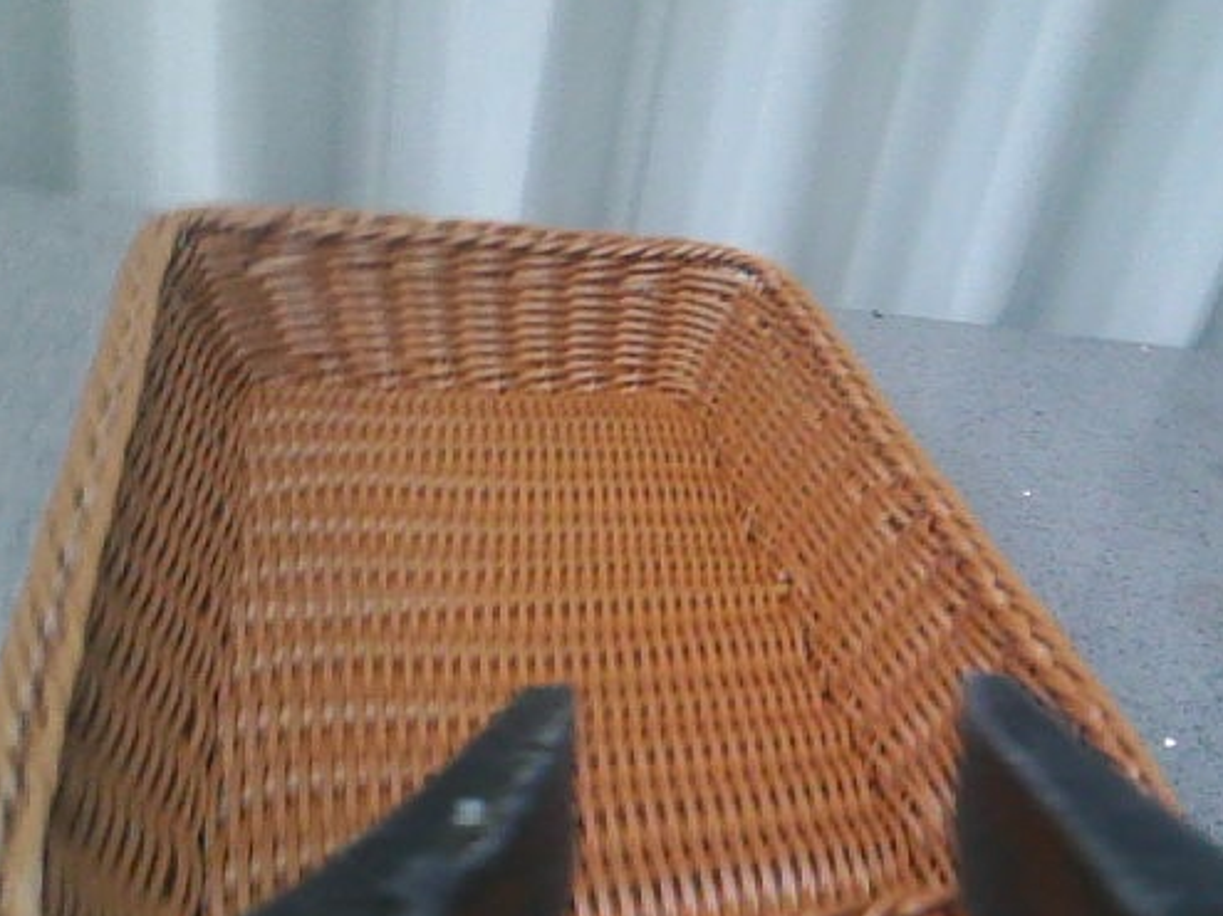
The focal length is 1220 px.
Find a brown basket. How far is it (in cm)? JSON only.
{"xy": [402, 471], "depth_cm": 40.9}
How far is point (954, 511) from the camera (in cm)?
36.1
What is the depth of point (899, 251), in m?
0.705
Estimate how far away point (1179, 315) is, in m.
0.739
